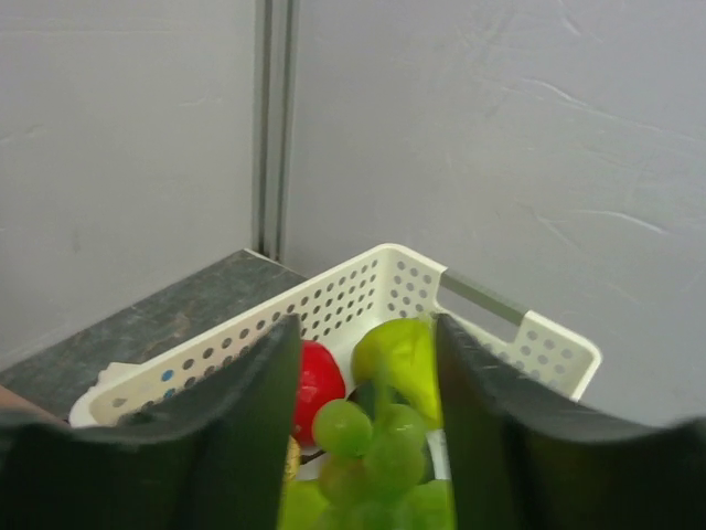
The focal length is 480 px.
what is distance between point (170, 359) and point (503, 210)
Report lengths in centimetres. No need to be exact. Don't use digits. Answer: Thirty centimetres.
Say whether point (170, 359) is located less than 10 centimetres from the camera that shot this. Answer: Nope.
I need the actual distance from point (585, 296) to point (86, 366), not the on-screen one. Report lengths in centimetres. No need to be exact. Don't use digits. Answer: Forty-two centimetres.
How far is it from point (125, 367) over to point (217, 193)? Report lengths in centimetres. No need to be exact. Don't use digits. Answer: Twenty-one centimetres.
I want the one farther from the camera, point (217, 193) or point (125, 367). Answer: Point (217, 193).
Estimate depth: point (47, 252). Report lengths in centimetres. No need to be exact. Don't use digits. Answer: Thirty-eight centimetres.
